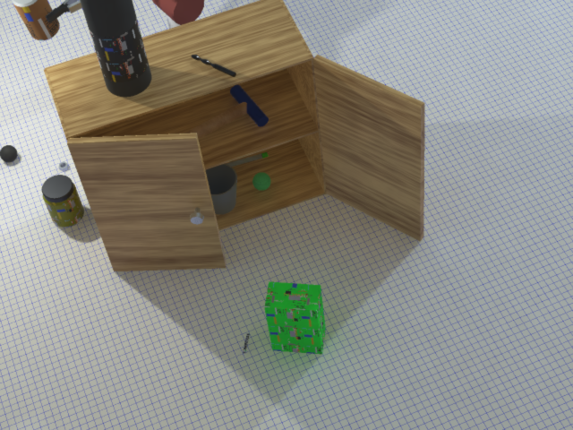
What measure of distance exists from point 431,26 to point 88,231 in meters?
0.962

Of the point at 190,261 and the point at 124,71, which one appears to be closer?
the point at 124,71

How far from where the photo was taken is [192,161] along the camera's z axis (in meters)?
2.165

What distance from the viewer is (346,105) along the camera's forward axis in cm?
224.8

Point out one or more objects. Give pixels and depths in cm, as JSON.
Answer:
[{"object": "jar", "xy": [63, 201], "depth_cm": 247.8}]

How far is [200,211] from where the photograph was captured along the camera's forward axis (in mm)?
2288

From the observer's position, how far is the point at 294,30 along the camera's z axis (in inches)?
88.84

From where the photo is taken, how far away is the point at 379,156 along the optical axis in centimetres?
230.6

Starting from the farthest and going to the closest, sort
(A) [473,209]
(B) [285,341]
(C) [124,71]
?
(A) [473,209] → (B) [285,341] → (C) [124,71]

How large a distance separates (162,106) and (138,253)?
376 millimetres

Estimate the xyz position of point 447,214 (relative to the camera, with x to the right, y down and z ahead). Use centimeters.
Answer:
(34.1, -0.1, 248.0)

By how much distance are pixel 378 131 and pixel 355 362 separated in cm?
45.2

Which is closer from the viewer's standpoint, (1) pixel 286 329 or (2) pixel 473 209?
(1) pixel 286 329

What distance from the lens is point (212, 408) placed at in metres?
2.252

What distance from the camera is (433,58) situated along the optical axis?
2755 mm

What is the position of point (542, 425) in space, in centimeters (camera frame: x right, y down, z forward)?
(47.5, 39.0, 217.1)

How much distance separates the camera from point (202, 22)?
7.516 feet

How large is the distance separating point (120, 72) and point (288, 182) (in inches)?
22.05
